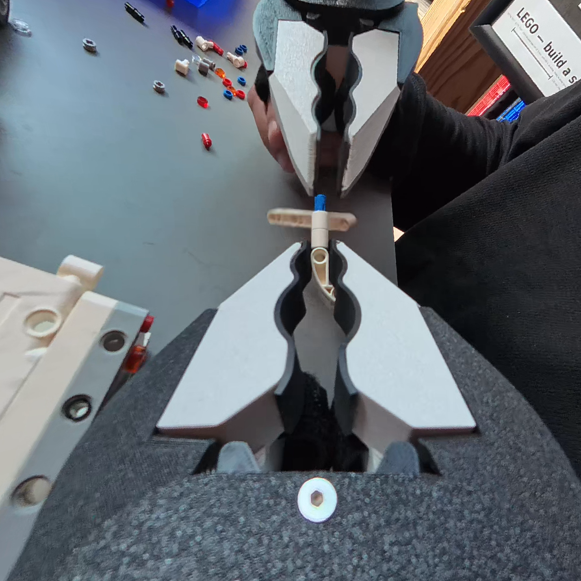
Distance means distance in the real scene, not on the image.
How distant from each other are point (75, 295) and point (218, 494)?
64 millimetres

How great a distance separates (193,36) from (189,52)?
30 millimetres

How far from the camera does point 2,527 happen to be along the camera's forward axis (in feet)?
0.223

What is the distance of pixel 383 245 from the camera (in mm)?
262

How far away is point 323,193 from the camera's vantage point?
10.43 inches

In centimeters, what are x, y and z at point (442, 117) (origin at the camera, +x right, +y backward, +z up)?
(14.0, -26.9, 15.8)

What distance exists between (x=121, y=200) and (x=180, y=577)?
0.179m

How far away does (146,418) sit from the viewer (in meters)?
0.070

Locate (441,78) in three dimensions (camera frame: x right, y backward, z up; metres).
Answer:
(0.324, -0.626, 0.455)

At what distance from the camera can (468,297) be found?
0.233 meters

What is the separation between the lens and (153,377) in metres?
0.079

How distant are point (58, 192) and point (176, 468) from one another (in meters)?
0.164

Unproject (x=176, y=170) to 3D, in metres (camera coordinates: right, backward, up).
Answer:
(-0.070, -0.208, 0.078)

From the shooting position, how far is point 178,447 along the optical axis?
64 mm

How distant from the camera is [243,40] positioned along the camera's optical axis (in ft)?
1.094

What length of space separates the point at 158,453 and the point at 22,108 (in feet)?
0.695

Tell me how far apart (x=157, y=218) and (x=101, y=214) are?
1.02 inches

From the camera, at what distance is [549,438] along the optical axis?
5.8 cm
